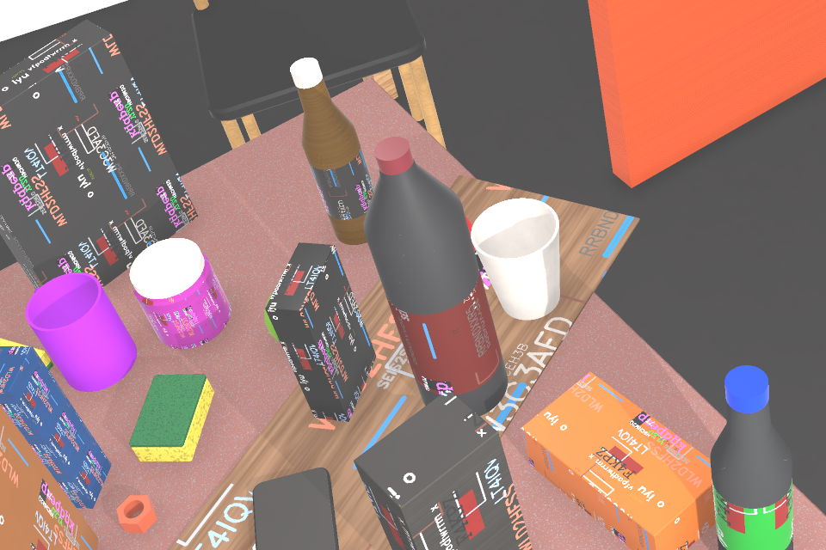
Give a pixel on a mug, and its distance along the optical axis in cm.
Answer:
[87, 340], 129.9 cm

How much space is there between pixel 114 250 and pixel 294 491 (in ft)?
1.413

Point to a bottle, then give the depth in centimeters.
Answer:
(333, 155), 132.4 centimeters

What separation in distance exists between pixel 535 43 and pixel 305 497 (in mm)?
2102

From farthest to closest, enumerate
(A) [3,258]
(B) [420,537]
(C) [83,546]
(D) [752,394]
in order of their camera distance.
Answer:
1. (A) [3,258]
2. (C) [83,546]
3. (B) [420,537]
4. (D) [752,394]

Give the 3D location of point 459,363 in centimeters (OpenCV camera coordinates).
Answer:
(4.2, 8.1, 114.5)

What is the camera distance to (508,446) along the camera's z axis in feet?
3.853

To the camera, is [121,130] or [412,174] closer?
[412,174]

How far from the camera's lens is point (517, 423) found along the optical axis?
3.908ft

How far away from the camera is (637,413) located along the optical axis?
3.592 feet

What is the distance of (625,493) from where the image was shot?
1.041 metres

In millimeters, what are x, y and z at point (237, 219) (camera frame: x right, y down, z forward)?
(-212, -67, 1497)

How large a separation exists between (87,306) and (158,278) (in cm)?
11.6

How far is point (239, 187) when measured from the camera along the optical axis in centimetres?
153.9

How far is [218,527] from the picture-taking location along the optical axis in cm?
118.1

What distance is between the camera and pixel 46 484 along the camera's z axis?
111.5cm

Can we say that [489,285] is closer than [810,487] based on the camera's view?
Yes

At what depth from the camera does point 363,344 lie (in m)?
1.253

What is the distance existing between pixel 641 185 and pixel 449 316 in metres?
1.622
